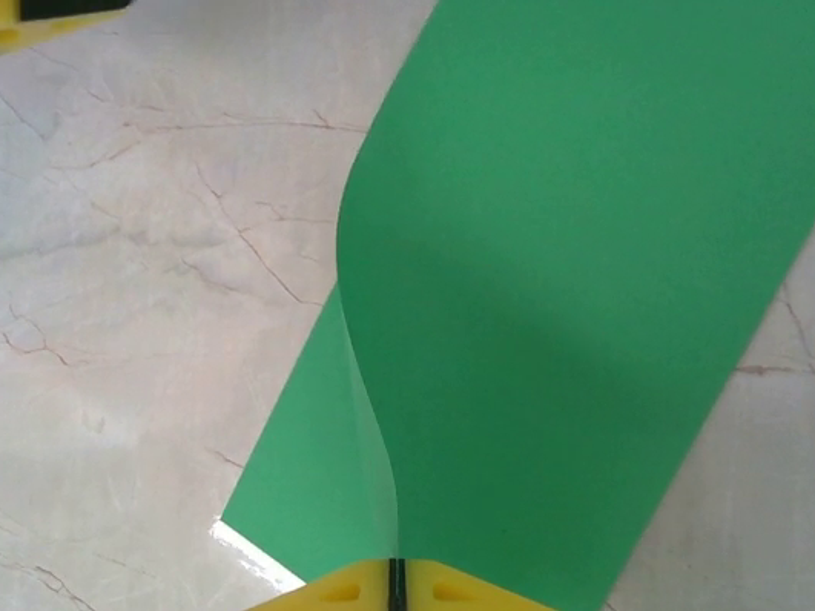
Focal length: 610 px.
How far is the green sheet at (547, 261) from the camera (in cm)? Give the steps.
Physical size ~ 10.7 cm
Opposite edges: (358, 158), (734, 363)
Size in pixels = sqrt((734 - 358)**2 + (363 - 158)**2) = 428 px
Distance = focal length * physical size / size in pixels = 610 * 10.7 / 428 = 15.2 cm
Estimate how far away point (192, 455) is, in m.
0.176
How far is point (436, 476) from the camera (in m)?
0.149
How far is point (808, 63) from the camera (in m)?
0.130
